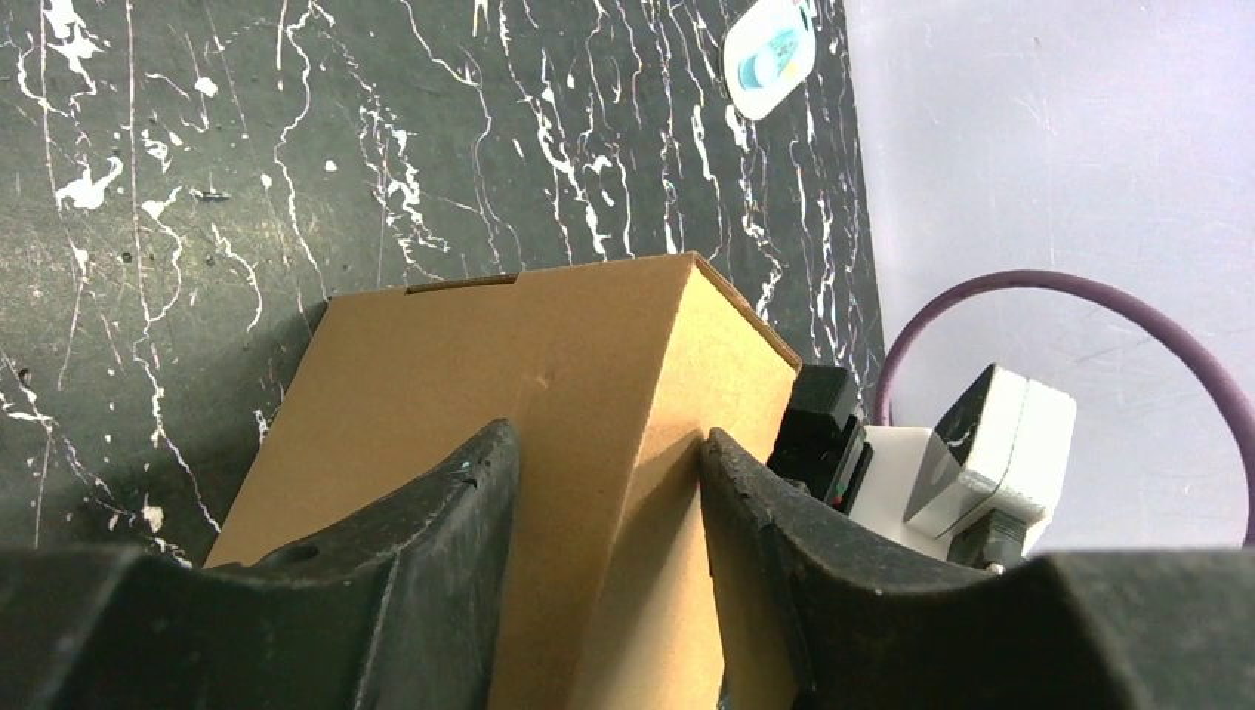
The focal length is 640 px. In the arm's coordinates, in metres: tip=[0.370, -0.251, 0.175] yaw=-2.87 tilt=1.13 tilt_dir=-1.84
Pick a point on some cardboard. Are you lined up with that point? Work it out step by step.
Cardboard: pixel (620, 354)
Spot straight below the gripper: (605, 437)
Gap right in the picture ≈ -0.006 m, after correcting for the viewing angle (in raw pixels, the point is right of the landing spot)
Gap up in the picture ≈ 0.019 m
Picture right, in the arm's axes = (cos(yaw), sin(yaw)) = (cos(-2.87), sin(-2.87)) = (-0.963, -0.268)
Picture up, in the arm's axes = (-sin(yaw), cos(yaw)) = (0.268, -0.963)
Move = gap right × picture right + gap up × picture up = -0.006 × (-0.963, -0.268) + 0.019 × (0.268, -0.963) = (0.011, -0.017) m
New position = tip + move = (0.370, -0.251) + (0.011, -0.017) = (0.381, -0.268) m
Distance to move = √(0.011² + (-0.017)²) = 0.02025 m
Lined up (within 0.02 m)? 0.02025 ≥ 0.02, so no
